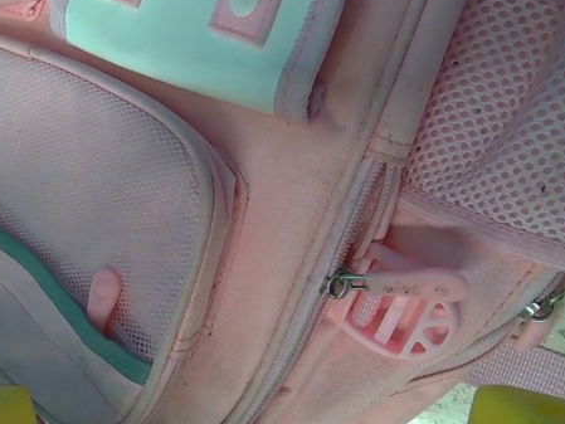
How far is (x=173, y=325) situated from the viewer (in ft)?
0.55

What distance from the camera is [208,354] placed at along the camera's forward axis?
18.6cm

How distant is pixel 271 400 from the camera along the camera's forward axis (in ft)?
0.63

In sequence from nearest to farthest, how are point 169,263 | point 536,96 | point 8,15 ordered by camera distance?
point 536,96, point 169,263, point 8,15

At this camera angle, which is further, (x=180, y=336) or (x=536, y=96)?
(x=180, y=336)

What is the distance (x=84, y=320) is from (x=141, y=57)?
10.5 cm

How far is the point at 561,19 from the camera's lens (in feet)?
0.46

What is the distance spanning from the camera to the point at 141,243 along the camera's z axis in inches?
6.79

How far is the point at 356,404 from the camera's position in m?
0.18

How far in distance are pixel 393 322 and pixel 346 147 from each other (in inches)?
2.36

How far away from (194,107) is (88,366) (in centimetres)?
10.9

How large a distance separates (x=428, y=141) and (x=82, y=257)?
0.14 m

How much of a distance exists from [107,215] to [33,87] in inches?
2.68

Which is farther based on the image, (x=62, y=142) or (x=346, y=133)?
(x=62, y=142)

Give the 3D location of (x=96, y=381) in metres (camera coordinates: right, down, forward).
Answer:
(-0.074, 0.067, 0.187)

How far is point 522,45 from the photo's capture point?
0.14 metres

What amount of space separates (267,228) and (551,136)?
87 millimetres

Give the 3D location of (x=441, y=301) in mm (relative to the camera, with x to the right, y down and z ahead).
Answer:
(49, 28, 157)

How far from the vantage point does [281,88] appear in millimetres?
152

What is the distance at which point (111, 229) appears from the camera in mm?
179

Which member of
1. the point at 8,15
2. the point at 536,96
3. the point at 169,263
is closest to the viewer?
the point at 536,96

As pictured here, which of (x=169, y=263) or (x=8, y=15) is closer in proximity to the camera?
(x=169, y=263)

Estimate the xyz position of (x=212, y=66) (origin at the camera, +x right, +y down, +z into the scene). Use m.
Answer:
(-0.023, -0.048, 0.163)
